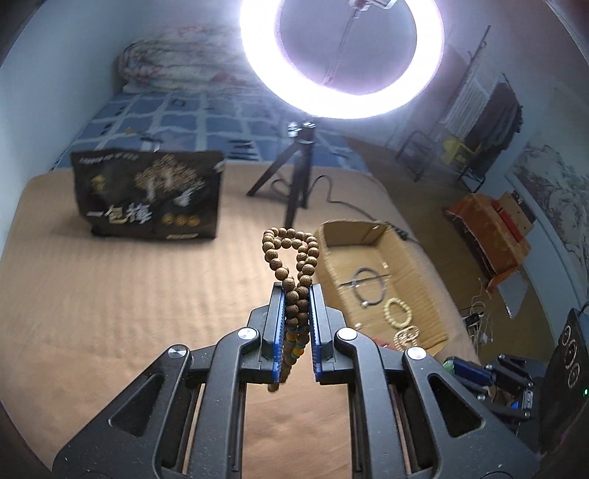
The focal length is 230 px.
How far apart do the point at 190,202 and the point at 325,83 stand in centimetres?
24.0

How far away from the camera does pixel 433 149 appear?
1516 millimetres

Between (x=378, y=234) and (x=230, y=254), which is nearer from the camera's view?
(x=230, y=254)

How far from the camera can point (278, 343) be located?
0.077m

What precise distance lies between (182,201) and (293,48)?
24.6 cm

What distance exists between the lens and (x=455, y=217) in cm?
143.3

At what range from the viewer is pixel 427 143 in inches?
62.33

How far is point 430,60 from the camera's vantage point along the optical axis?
20.3 cm

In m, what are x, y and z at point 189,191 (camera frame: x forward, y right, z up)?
(0.280, -0.144, 0.056)

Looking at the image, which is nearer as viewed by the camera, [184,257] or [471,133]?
[184,257]

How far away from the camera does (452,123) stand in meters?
1.431

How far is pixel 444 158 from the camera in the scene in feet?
5.668

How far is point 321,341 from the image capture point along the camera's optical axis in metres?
0.077

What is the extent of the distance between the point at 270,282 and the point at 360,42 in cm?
35.8

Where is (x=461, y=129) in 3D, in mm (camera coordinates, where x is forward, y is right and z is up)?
(1497, 1504, 931)

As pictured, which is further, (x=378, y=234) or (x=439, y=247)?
(x=439, y=247)

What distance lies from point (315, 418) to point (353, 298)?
0.200 meters

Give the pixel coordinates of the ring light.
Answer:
(340, 59)

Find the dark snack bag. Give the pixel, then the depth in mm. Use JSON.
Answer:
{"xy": [150, 195], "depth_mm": 264}
